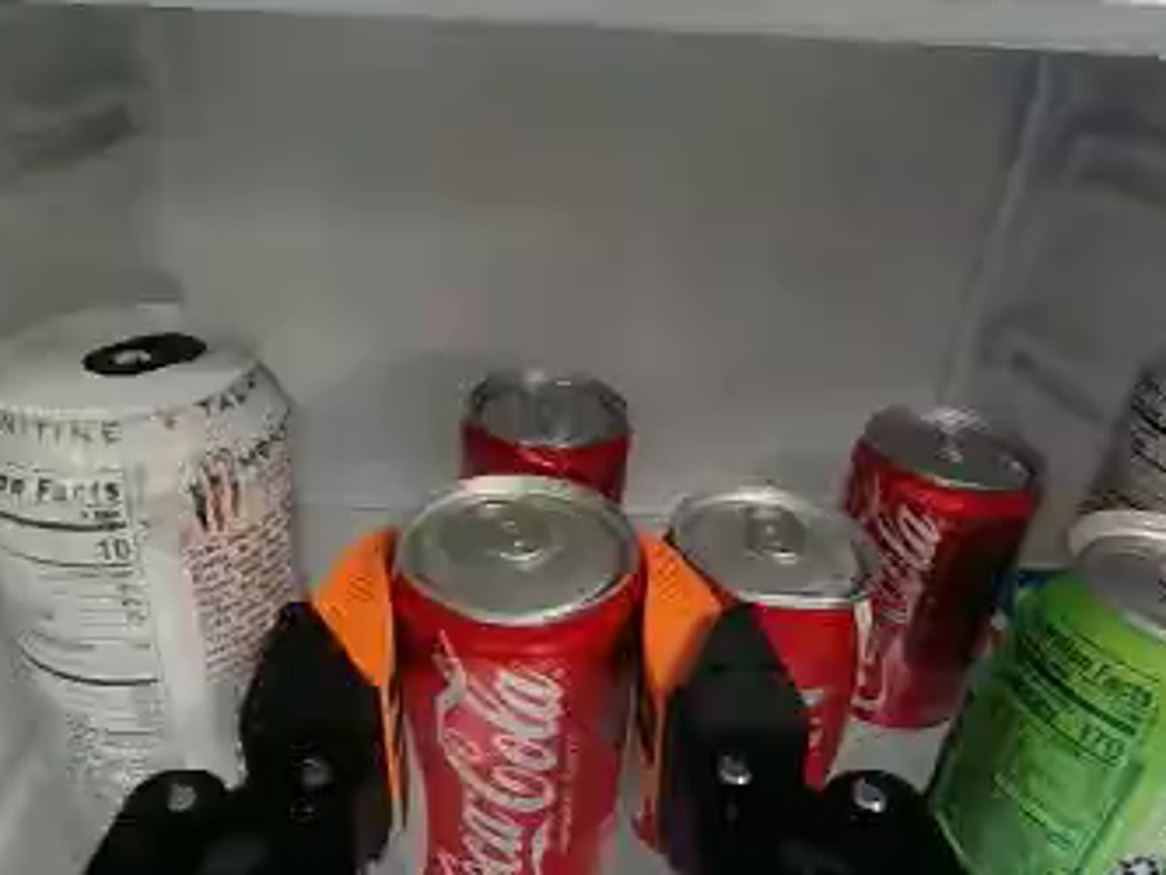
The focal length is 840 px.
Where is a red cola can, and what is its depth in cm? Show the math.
Pixel: (523, 565)
Opposite edges: (404, 705), (628, 705)
Apparent size = 628 - 404 = 224 px
True size ≈ 3.9 cm
Depth = focal length × true size / apparent size = 840 × 3.9 / 224 = 14.6 cm
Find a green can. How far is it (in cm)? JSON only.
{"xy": [1129, 722], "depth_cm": 17.0}
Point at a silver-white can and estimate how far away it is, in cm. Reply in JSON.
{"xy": [124, 439], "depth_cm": 15.6}
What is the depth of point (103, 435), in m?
0.155
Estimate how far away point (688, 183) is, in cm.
37.5
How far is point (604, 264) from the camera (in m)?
0.391
